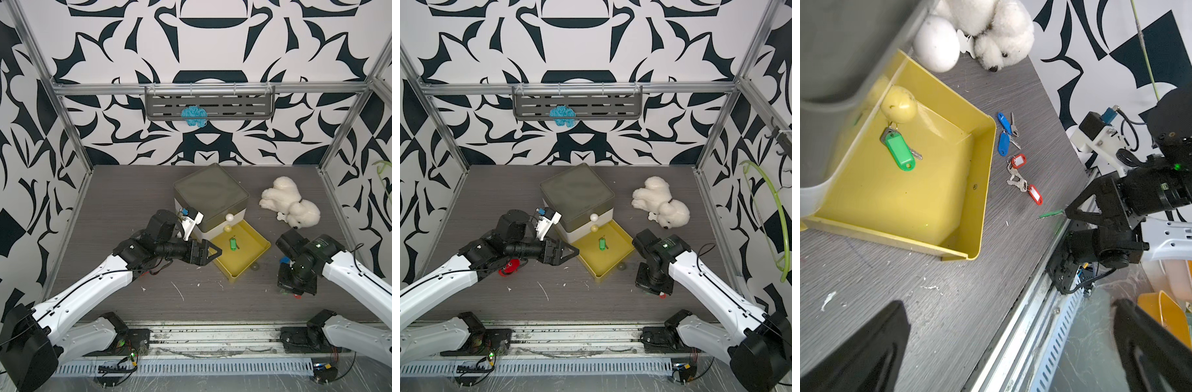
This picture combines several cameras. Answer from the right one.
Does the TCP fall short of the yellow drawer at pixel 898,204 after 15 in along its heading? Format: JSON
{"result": false}
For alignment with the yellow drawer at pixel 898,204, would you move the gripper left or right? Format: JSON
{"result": "left"}
